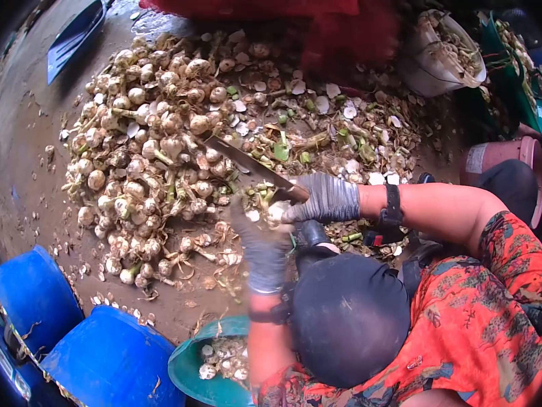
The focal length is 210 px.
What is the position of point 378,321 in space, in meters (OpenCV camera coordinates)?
(0.094, 0.102, 0.143)

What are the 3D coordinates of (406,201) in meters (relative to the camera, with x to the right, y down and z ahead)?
(0.195, -0.005, 0.254)

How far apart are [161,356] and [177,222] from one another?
0.496 metres

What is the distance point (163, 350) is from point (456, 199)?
92.2 cm

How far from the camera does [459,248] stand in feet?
0.883

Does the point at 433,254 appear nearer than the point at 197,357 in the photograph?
Yes

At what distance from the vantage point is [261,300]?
0.980 ft

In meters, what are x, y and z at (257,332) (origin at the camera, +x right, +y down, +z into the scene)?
(-0.023, 0.212, 0.299)

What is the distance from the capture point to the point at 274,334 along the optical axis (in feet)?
0.956

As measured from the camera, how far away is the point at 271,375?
26.3 centimetres

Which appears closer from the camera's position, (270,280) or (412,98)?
(270,280)

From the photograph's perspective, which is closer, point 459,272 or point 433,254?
point 459,272

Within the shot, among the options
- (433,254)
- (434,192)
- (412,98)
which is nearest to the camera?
(434,192)

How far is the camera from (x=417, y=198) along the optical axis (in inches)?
9.75

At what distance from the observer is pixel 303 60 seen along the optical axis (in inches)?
17.79

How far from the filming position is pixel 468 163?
1.668ft

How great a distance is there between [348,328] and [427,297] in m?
0.107

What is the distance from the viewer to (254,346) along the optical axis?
0.294 m

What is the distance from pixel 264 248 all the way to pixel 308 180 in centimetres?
12.1

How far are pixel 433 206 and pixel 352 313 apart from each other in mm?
208

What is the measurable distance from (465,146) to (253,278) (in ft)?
2.991

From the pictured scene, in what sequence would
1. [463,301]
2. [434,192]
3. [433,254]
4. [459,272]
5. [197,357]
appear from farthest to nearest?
1. [197,357]
2. [433,254]
3. [434,192]
4. [459,272]
5. [463,301]

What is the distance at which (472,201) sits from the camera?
212 mm
